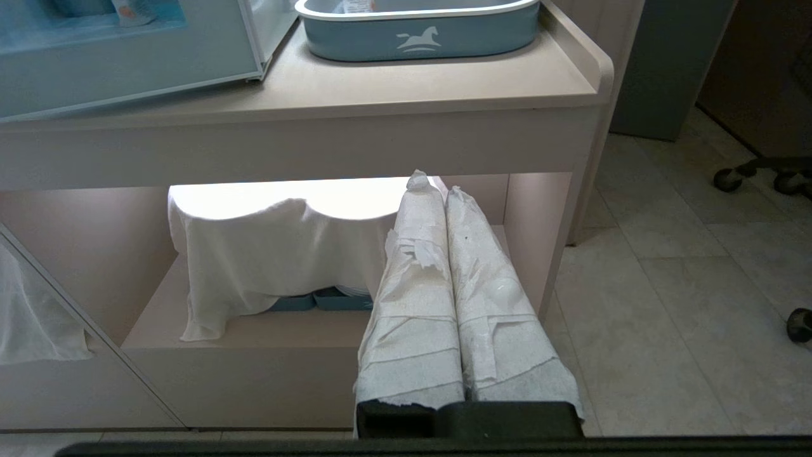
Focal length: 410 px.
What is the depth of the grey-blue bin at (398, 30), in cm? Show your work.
True size: about 31.4 cm
Edge pixels: (306, 30), (537, 30)
Size in the image = 537 - 306 = 231 px
Depth = focal length * true size / size in the image = 410 * 31.4 / 231 = 55.7 cm
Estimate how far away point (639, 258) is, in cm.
142.4
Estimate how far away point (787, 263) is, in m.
1.400
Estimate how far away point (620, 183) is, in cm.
170.7
